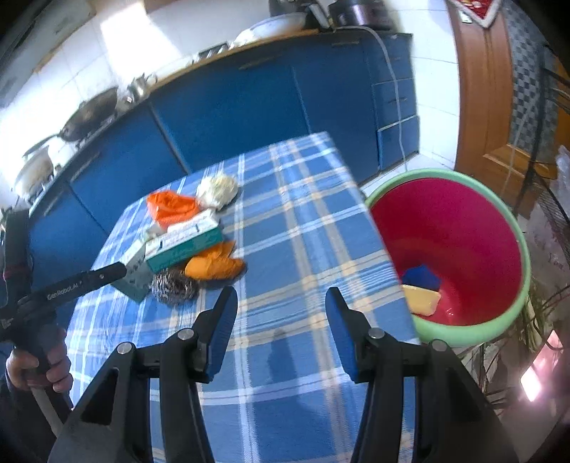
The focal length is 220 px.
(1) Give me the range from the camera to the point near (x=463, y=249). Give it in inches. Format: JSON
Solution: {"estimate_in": 11.1}
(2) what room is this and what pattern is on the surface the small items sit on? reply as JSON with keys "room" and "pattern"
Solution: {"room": "kitchen", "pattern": "plaid"}
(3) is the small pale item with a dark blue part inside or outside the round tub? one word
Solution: Inside
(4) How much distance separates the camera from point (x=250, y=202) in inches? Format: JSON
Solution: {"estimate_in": 12.0}
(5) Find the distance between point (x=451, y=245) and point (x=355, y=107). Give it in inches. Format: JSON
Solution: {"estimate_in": 29.4}
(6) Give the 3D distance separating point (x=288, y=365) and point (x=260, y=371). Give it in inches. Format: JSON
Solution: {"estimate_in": 0.9}
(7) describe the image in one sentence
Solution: A black gripper hovers over a checked tablecloth with a clutter of crumpled and boxy items on it, next to a round green-rimmed tub with a red inside, in a kitchen with blue cabinets.
